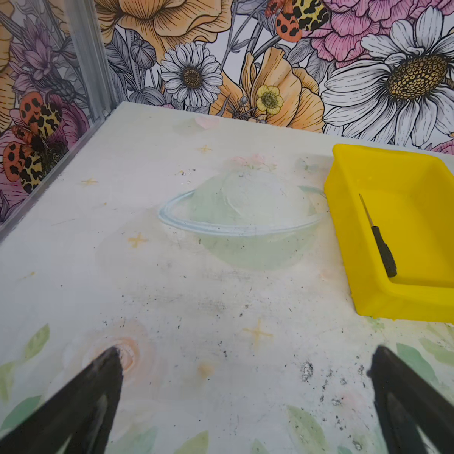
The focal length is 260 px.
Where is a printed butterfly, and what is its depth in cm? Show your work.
Location: (306, 14)
Endpoints: (275, 21), (327, 21)
Span in the image = 327 − 275 = 52 px
True span ≈ 9.2 cm
Depth = focal length × true span ÷ span in the image = 260 × 9.2 ÷ 52 = 46.0 cm
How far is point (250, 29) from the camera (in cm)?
46.9
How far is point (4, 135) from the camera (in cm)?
35.5
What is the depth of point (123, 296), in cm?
28.2
